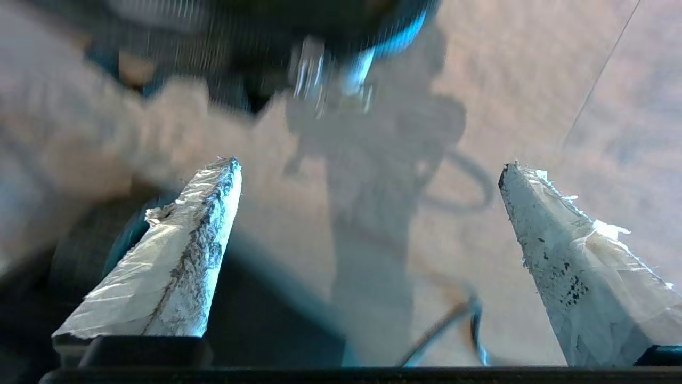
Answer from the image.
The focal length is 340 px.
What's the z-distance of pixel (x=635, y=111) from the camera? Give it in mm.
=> Somewhere near 223 mm.
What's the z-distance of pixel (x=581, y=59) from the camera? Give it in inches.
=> I'd estimate 8 in.
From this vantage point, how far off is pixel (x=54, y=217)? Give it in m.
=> 0.47 m or so.
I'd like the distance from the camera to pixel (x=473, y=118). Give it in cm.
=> 25 cm.
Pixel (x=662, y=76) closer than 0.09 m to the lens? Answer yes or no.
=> no
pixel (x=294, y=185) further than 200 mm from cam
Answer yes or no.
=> yes
